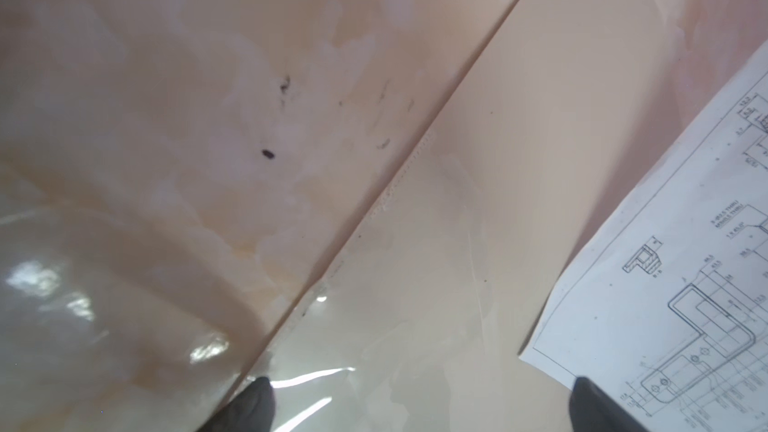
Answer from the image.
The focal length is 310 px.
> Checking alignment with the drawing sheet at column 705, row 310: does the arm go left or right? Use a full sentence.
Measured against the claw, the drawing sheet at column 705, row 310 lies right.
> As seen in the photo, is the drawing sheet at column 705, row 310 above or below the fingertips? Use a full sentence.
In the photo, the drawing sheet at column 705, row 310 is above the fingertips.
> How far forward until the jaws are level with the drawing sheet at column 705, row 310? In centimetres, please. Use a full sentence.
Ignoring sideways offset, the drawing sheet at column 705, row 310 is ahead of the fingertips along the gripper's pointing direction by 7.1cm.
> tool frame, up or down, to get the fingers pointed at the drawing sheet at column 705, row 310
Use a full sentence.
In the gripper's frame, the vertical direction toward the drawing sheet at column 705, row 310 is down.
